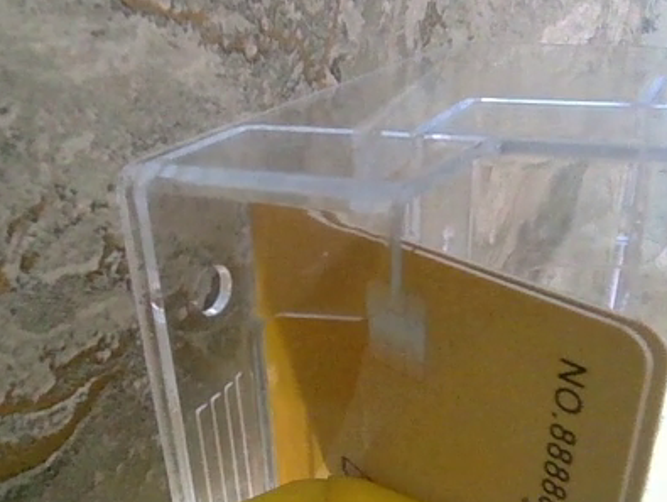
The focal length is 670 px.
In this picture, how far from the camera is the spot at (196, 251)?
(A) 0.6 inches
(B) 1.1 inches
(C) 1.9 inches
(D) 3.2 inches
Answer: D
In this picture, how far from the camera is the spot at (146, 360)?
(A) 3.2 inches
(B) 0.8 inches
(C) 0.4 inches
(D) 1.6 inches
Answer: A
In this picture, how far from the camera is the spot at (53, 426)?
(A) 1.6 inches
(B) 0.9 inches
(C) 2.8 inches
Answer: C
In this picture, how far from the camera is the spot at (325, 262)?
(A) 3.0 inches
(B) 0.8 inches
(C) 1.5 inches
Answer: A
